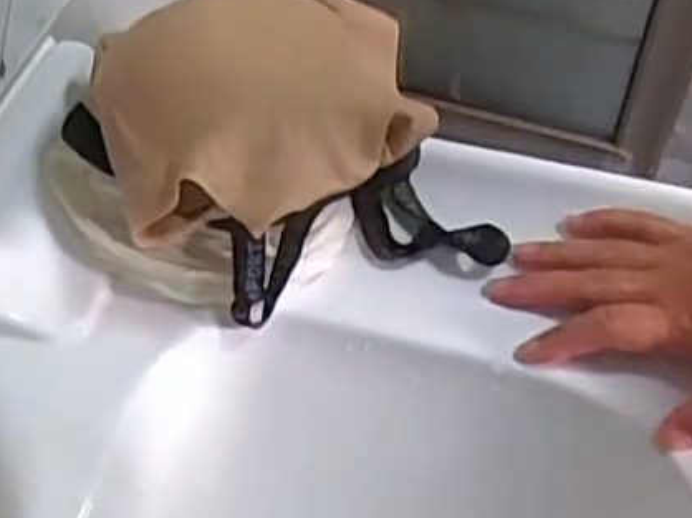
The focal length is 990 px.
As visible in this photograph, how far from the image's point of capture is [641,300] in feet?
1.663

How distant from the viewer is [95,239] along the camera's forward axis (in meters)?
0.536

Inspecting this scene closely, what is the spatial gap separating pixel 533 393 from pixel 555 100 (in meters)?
1.126

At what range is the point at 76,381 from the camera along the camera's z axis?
0.521m

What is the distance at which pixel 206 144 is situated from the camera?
0.453m

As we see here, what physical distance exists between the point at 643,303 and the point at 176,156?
0.242 metres

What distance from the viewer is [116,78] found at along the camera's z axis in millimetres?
492

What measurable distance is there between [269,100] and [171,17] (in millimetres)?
104

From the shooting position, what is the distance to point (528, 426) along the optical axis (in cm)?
54.5

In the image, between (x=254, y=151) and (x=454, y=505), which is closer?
(x=254, y=151)

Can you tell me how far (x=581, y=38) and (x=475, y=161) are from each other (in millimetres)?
995

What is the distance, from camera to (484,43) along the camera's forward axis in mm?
1516

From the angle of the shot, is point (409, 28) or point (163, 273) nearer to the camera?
point (163, 273)

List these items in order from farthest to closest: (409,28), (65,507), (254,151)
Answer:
(409,28) > (65,507) > (254,151)

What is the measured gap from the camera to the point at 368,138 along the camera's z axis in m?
0.476

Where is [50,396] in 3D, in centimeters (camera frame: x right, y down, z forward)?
(-15.4, 7.1, 51.7)

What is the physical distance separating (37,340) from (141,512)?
105 mm

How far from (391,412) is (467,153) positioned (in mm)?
150

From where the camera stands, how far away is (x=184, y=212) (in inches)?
18.73

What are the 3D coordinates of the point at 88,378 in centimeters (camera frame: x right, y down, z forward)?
(-13.6, 6.2, 52.2)

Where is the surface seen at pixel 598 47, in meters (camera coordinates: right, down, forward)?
(0.378, -0.319, 1.484)

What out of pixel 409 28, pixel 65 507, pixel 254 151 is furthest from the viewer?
pixel 409 28
